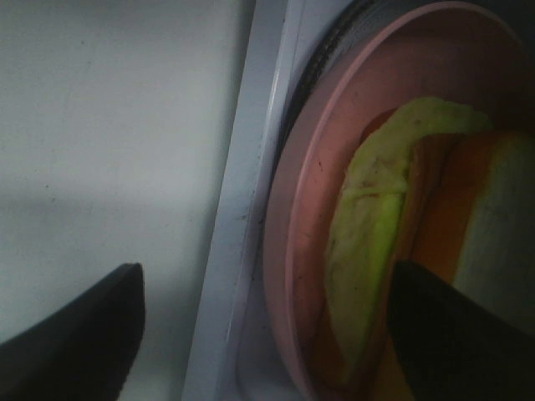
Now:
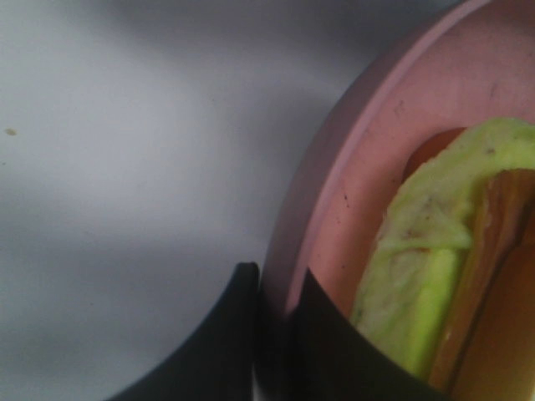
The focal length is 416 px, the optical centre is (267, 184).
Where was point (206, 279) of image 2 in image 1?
out of view
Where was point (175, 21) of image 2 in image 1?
out of view
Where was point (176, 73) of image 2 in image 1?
out of view
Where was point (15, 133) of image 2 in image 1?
out of view
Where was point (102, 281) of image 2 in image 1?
out of view
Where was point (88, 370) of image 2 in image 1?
out of view
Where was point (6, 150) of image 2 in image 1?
out of view
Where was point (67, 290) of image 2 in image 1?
out of view
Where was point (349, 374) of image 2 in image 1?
on the gripper
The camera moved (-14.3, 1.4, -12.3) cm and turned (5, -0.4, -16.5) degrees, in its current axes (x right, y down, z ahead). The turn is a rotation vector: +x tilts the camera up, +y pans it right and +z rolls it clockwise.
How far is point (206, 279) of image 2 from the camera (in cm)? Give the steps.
Same point in image 1: out of view, so can't triangulate
Depth by eye: about 26.8 cm
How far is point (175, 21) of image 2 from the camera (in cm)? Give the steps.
Same point in image 1: out of view, so can't triangulate
Depth by eye: about 22.4 cm
